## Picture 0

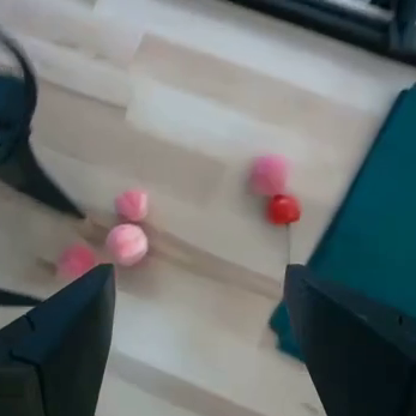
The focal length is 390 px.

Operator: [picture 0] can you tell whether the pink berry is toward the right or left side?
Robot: Left
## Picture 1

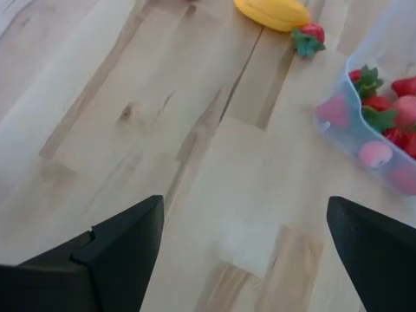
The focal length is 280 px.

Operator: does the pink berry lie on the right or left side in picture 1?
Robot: Right
